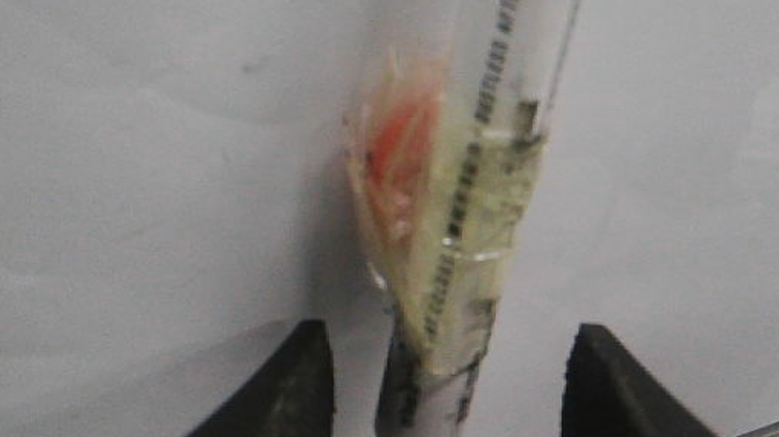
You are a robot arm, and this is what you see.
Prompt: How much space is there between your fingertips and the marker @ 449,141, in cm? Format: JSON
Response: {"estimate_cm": 3.8}

